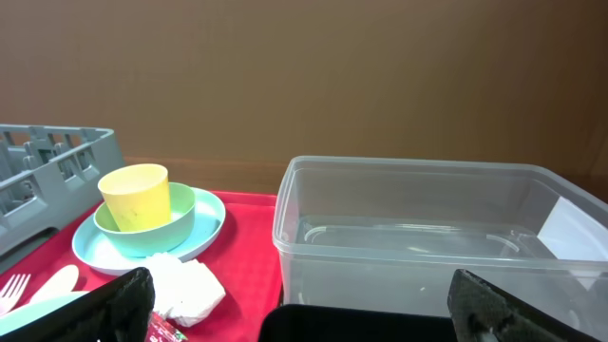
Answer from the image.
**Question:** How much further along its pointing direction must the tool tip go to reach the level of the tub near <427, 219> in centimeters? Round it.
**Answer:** Approximately 28 cm

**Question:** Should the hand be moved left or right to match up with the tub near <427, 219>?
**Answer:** Right

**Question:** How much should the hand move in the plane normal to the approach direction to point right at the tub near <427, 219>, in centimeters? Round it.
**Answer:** 17 cm to the right, 16 cm down

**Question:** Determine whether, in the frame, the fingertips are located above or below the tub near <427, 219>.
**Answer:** Below

